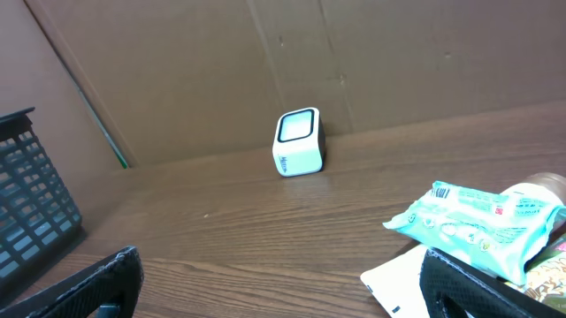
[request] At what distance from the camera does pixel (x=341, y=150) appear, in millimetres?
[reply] About 578 mm.
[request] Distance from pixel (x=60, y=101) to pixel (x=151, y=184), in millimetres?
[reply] About 488 mm.
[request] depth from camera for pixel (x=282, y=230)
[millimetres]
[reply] About 417 mm.
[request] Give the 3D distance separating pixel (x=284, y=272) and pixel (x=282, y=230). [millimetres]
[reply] About 81 mm.
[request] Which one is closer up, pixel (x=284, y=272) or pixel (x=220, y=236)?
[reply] Pixel (x=284, y=272).
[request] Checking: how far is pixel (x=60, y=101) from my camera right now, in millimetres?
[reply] About 945 mm.
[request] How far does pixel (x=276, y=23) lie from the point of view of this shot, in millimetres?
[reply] About 591 mm.
